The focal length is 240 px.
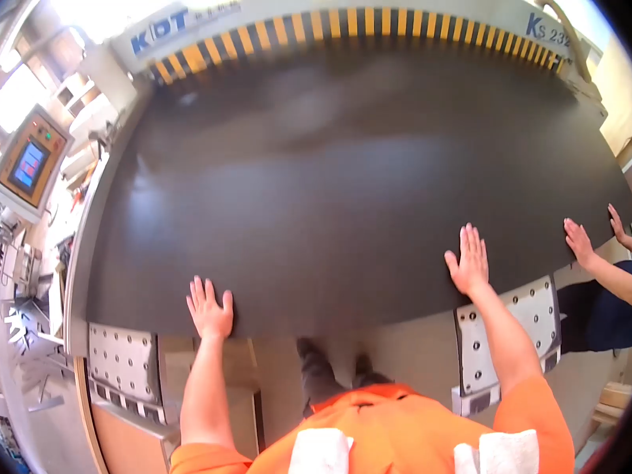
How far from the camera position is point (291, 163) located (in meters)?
1.266

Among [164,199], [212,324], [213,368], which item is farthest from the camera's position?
[164,199]

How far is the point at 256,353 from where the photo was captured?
1369 mm

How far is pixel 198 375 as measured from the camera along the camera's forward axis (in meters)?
0.347

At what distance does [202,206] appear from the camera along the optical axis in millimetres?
1106

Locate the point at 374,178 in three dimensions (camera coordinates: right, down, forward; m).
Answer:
(0.309, -0.309, 1.231)

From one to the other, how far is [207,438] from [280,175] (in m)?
1.211

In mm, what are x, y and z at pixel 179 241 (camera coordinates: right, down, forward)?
(-647, 26, 1022)

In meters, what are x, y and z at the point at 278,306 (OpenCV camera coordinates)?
(-0.215, 0.408, 1.373)

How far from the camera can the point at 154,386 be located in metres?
0.485

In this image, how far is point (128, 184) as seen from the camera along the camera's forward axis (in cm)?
78.7

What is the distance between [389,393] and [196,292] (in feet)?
1.799

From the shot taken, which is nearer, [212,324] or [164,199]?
[212,324]

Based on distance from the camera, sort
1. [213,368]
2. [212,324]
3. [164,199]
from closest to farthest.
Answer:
[213,368]
[212,324]
[164,199]

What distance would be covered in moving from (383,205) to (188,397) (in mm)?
1166

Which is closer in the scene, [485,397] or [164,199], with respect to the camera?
[485,397]

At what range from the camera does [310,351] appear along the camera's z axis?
4.416ft

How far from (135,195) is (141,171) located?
12.4 cm

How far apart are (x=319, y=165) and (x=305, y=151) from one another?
133mm

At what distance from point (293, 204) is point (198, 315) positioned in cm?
89.8

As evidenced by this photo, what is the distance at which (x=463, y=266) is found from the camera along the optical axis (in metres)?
0.484

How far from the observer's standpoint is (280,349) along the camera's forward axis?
137.1 centimetres
